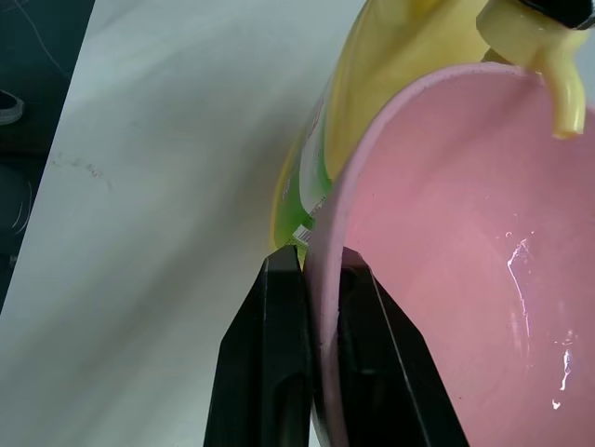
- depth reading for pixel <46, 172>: 248 mm.
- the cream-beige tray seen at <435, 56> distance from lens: Not in frame.
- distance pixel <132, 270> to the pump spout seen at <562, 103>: 241 mm.
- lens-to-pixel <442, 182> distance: 137 mm.
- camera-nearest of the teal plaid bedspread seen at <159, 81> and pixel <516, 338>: Not in the image.
